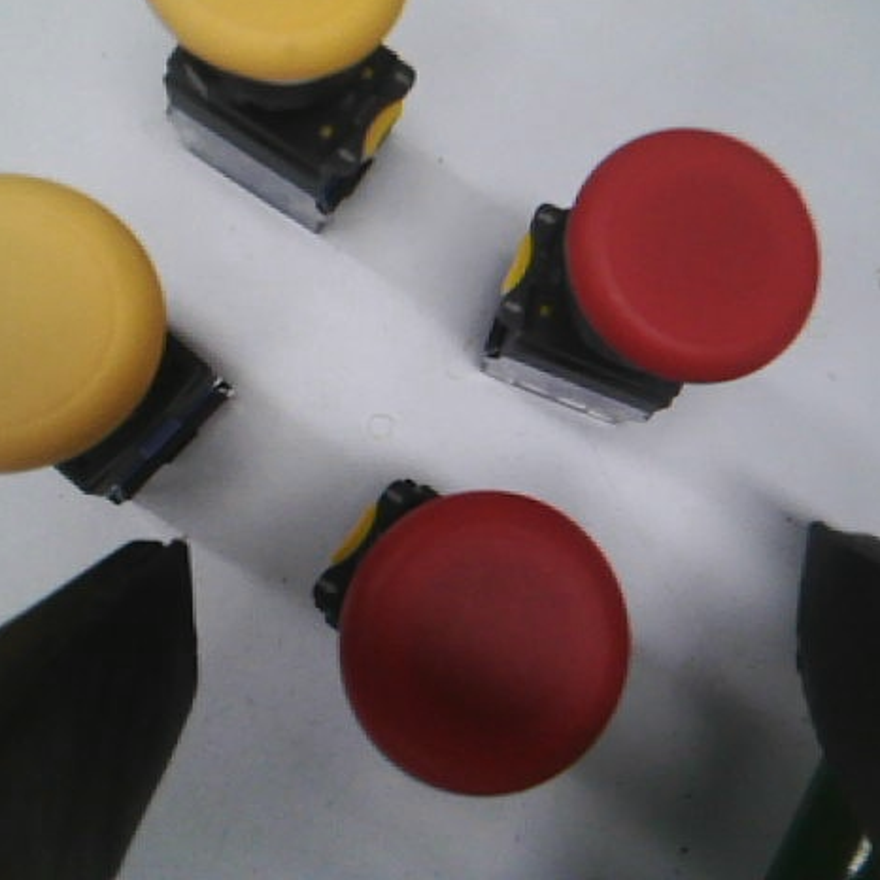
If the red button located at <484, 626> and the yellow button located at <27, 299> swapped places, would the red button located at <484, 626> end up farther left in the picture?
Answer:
yes
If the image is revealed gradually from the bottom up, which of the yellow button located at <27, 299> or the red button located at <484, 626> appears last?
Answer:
the yellow button
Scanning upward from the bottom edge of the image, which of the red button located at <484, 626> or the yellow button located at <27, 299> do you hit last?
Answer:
the yellow button
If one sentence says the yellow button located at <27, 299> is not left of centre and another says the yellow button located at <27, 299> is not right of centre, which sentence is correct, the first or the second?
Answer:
the second
